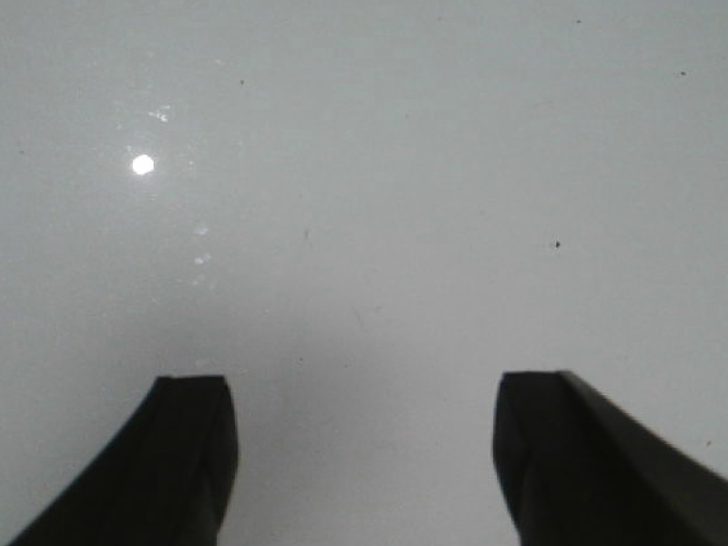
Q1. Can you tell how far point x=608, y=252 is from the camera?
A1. The depth of point x=608, y=252 is 38 centimetres.

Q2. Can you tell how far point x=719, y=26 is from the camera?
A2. The depth of point x=719, y=26 is 45 centimetres.

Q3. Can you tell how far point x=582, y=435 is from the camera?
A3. The depth of point x=582, y=435 is 9 centimetres.

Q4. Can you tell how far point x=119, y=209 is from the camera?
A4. The depth of point x=119, y=209 is 37 centimetres.

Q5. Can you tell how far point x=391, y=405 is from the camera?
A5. The depth of point x=391, y=405 is 34 centimetres.

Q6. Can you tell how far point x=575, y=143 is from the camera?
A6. The depth of point x=575, y=143 is 41 centimetres.

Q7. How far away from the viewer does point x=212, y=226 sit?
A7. The distance between the camera and point x=212, y=226 comes out to 37 centimetres.

